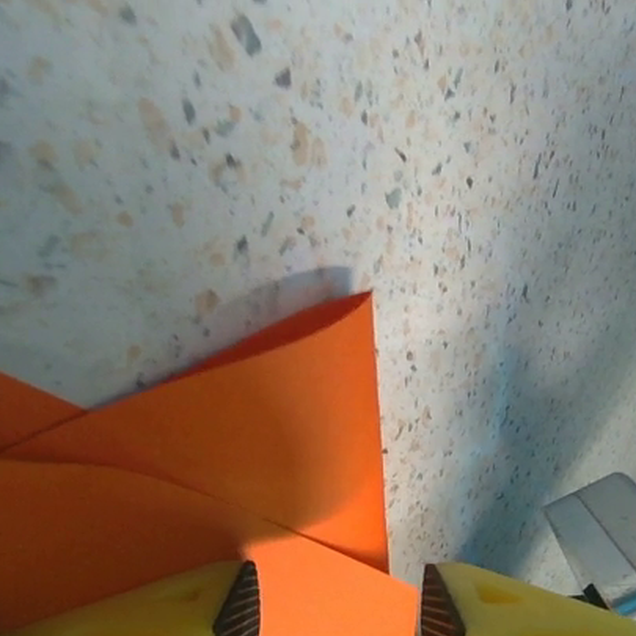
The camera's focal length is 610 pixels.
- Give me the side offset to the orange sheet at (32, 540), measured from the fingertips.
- Left by 34 mm.
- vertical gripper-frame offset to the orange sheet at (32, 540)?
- Up by 25 mm.
